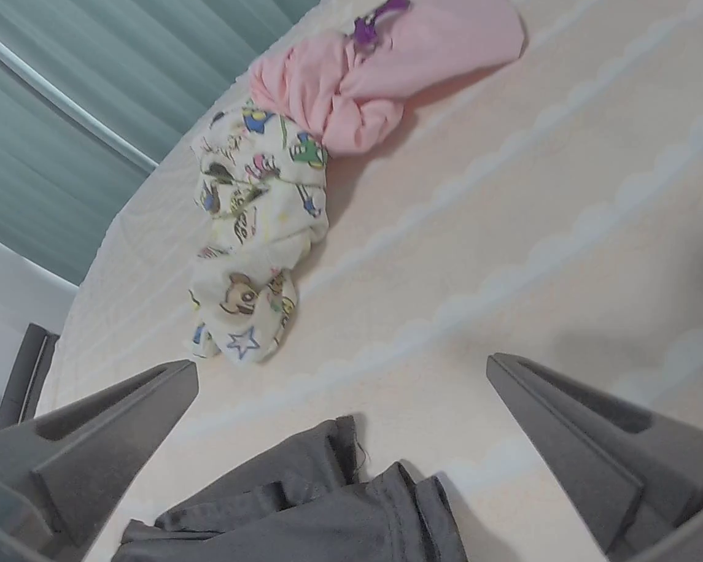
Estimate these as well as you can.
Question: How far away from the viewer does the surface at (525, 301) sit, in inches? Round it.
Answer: The camera is 6 in from the surface at (525, 301).

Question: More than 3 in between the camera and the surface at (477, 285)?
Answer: yes

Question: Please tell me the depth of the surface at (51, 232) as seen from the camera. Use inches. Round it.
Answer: The camera is 66 in from the surface at (51, 232).

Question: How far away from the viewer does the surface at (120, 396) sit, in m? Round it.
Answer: It's about 0.07 m away.

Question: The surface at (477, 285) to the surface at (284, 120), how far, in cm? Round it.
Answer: 22 cm

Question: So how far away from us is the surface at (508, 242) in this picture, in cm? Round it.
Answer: Roughly 17 cm from the viewpoint.

